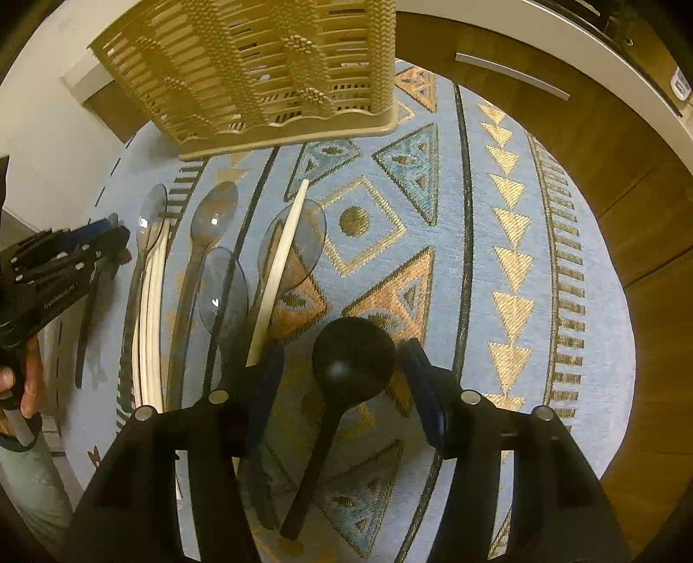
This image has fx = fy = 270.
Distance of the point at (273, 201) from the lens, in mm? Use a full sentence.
The estimated depth of the point at (273, 201) from the camera is 157 millimeters.
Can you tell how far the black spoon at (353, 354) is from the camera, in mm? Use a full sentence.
The black spoon at (353, 354) is at a depth of 114 millimeters.
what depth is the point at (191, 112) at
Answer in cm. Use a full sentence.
The point at (191, 112) has a depth from the camera of 13.3 centimeters.
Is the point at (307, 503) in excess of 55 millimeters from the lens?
yes
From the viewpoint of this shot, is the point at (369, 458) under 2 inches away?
no
